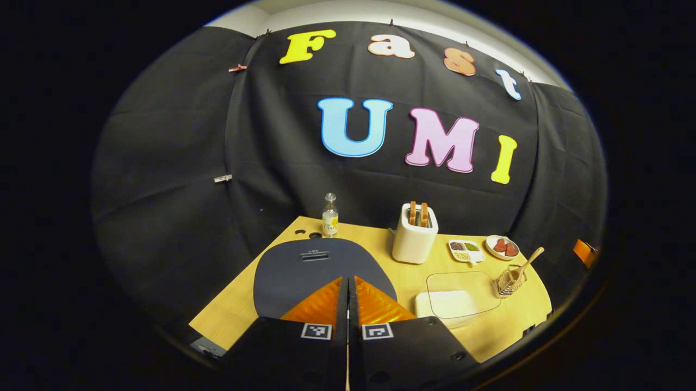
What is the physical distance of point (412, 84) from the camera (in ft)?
1.921

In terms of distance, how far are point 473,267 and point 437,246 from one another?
0.634 ft

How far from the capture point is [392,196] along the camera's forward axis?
0.759m

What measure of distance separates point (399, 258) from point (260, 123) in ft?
2.939

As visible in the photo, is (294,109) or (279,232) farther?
(279,232)

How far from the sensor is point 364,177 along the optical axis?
2.463ft

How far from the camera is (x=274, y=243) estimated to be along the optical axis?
23.23 inches

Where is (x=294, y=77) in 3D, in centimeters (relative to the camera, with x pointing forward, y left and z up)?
(62.4, 26.5, 67.3)

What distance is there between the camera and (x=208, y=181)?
62.0 cm

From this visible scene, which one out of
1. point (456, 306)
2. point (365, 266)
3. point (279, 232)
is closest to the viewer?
point (365, 266)

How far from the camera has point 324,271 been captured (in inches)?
10.14

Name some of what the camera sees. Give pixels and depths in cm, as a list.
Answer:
- pale wood-grain table (239, 303): 29.6 cm

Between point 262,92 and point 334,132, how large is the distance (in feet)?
1.518

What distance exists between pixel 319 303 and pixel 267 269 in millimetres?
194

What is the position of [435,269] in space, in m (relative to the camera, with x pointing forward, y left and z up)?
(0.497, -0.298, -0.276)

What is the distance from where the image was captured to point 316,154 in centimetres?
74.7

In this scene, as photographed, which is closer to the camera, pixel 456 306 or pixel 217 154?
pixel 456 306

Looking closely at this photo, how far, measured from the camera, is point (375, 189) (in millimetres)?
759
